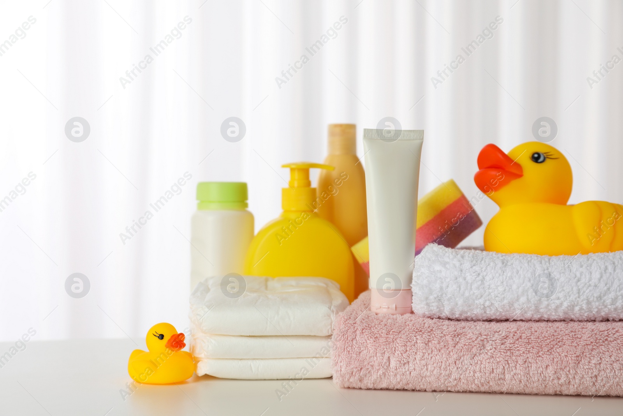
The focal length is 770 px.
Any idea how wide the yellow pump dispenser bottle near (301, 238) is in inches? 3.3 inches
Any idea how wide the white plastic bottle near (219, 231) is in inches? 2.3 inches
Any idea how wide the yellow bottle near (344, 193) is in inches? 1.8 inches
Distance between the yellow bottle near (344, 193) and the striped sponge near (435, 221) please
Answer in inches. 4.1 inches
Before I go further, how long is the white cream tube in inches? 5.5 inches
